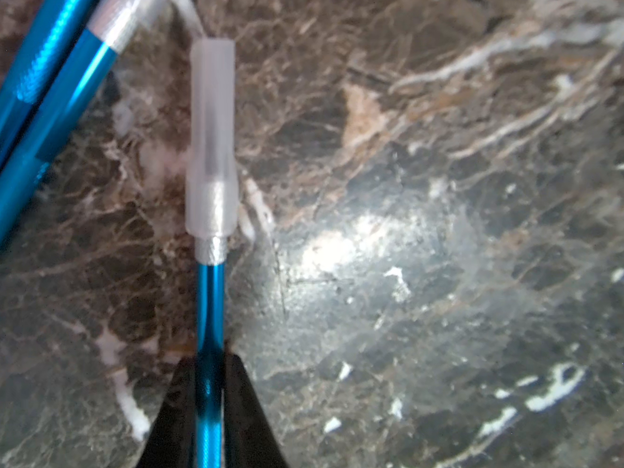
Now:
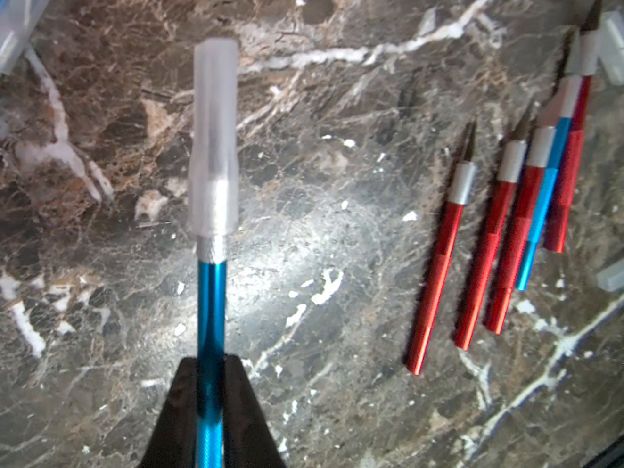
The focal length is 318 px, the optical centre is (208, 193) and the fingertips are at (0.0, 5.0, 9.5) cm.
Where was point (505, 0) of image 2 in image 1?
out of view
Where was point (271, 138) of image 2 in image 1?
[534, 163]
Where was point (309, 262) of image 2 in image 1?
[537, 353]
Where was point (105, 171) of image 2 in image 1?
[268, 197]
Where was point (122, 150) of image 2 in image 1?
[299, 165]
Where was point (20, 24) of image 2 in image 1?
out of view
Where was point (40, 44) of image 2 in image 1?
out of view
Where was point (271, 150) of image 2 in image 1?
[529, 181]
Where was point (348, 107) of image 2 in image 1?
out of view
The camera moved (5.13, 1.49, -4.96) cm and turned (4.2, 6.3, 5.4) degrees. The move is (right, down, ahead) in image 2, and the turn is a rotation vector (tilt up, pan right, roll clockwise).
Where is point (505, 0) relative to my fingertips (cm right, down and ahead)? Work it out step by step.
Match in image 1: out of view, so can't triangulate
Depth by eye ≈ 16.2 cm
Right of the camera ≈ 15.3 cm
Down from the camera ≈ -9.2 cm
Offset = (right, down, depth) − fingertips = (15.3, -9.2, 16.2) − (0.0, 5.0, 9.5) = (15.3, -14.2, 6.7) cm
Between the fingers? no
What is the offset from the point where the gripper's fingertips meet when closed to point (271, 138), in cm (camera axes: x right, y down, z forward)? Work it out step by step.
Match in image 1: (534, 163)
Lens distortion: small
Corrected for the turn = (534, 163) rotated by (-4.2, -6.3, -5.4) degrees = (465, 162)
Disparity in x = 465 − 271 = 194 px
Pixels from centre = 465 − 208 = 257 px
Depth = (focal length × move right − pixels from centre × move ahead) / disparity = (318 × 5.13 − 257 × (-4.96)) / 194 = (1631.34 − (-1274.72)) / 194 = 2906.06 / 194 = 15.0 cm
Right of the camera ≈ 2.9 cm
Down from the camera ≈ -2.4 cm
Offset = (right, down, depth) − fingertips = (2.9, -2.4, 15.0) − (0.0, 5.0, 9.5) = (2.9, -7.4, 5.5) cm
Between the fingers? no
